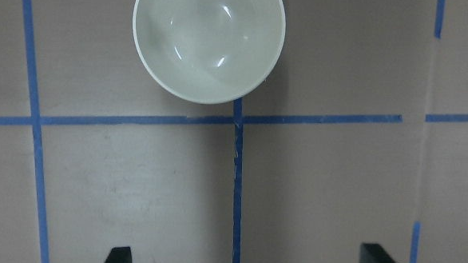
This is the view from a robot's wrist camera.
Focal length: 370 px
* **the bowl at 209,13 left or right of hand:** left
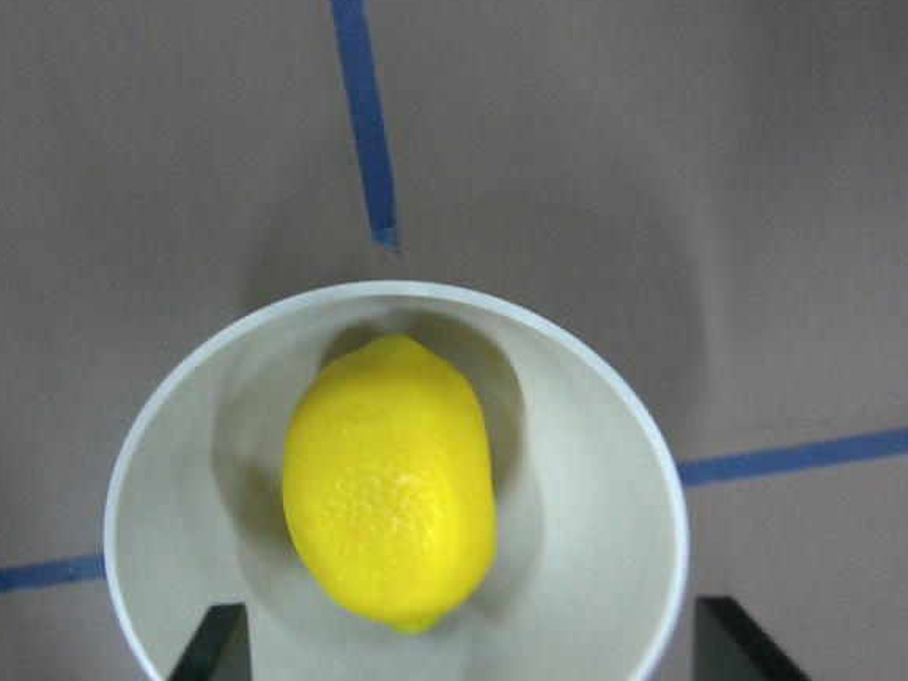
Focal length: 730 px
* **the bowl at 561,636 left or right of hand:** right
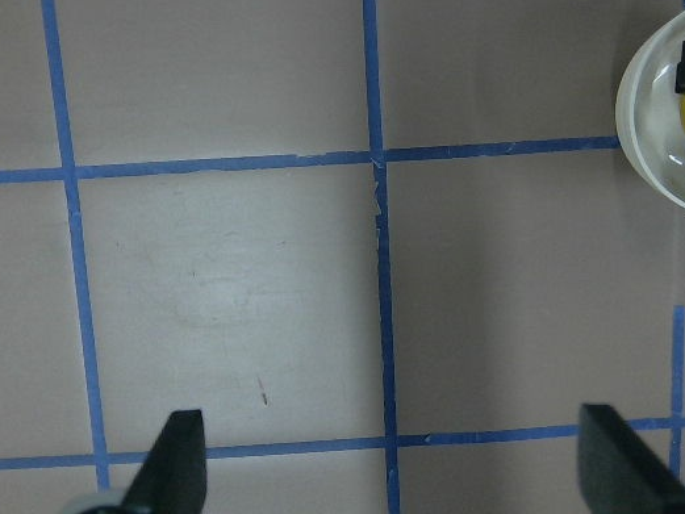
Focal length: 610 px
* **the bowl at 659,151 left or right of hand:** right
